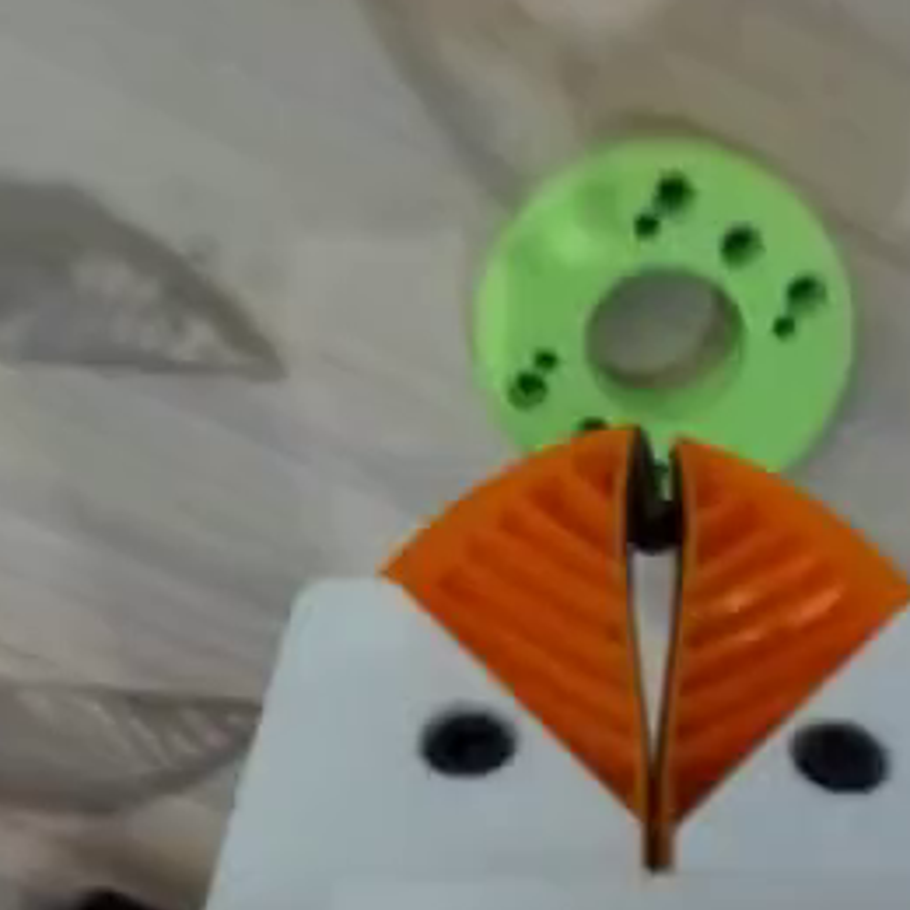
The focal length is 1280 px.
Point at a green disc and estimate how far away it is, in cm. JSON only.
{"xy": [663, 208], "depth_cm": 29.1}
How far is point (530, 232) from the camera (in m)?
0.29
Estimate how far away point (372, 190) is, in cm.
30.7
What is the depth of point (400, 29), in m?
0.29
